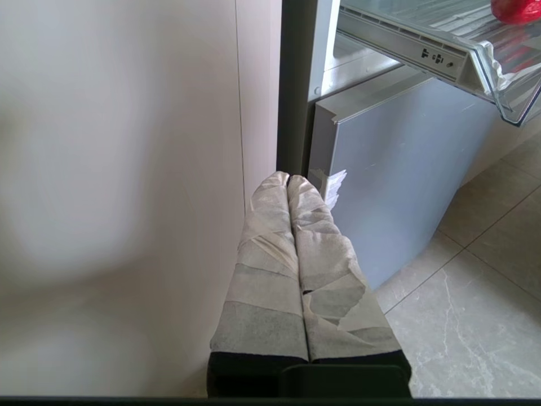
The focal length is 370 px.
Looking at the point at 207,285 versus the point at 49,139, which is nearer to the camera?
the point at 49,139

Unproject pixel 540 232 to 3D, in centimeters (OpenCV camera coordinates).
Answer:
(94.2, 10.5, 135.6)

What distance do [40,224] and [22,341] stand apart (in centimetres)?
20.7

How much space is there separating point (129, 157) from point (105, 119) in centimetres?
5.8

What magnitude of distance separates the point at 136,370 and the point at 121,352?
0.094m

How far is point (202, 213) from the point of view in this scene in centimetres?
56.2

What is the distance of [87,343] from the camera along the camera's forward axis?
0.580m

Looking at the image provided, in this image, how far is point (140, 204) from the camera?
472 millimetres

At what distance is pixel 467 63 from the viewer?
41.6cm

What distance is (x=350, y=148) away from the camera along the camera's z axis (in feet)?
1.842

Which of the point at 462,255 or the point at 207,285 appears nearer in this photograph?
the point at 207,285

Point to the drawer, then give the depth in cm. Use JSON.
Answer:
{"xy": [508, 90], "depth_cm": 43.1}

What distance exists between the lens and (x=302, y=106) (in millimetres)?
543

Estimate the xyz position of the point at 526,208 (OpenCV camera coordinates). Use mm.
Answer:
(938, 22, 1423)

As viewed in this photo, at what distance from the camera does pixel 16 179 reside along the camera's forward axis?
1.159 feet

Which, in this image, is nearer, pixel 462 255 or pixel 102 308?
pixel 102 308

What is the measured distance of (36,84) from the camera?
31.4cm

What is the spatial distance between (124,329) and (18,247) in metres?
0.274
